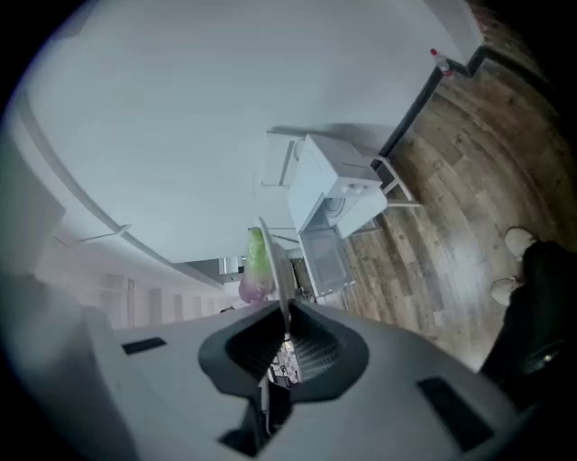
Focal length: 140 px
(1) Which one is closer up, point (251, 180) or point (348, 143)?
Solution: That's point (348, 143).
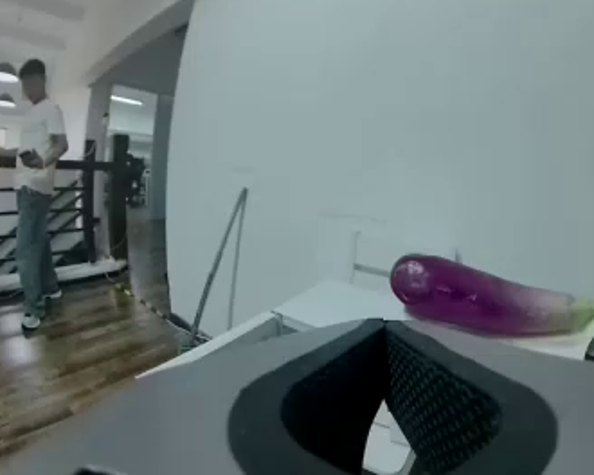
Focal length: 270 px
(2) Which one is closer up, point (432, 42) or point (197, 306)?
Solution: That's point (432, 42).
